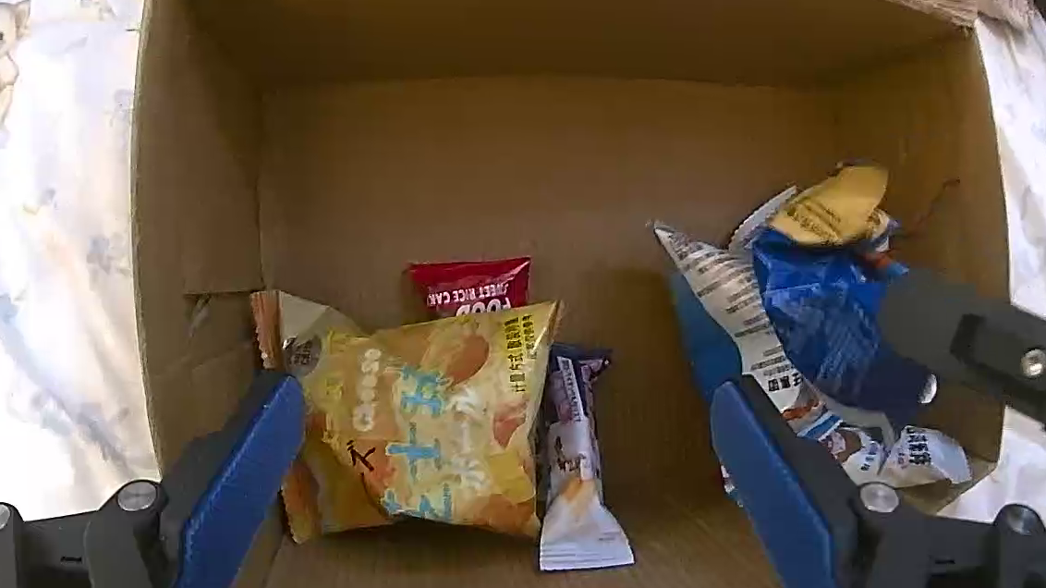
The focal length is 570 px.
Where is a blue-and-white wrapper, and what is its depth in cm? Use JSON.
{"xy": [729, 325], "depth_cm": 18.9}
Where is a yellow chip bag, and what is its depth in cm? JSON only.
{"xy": [430, 428], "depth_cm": 15.8}
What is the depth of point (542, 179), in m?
0.225
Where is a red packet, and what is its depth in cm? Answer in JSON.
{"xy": [471, 285], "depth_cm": 20.4}
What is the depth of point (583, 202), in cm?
22.7
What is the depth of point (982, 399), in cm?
16.4
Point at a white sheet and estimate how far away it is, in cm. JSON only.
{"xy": [32, 225], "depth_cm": 22.5}
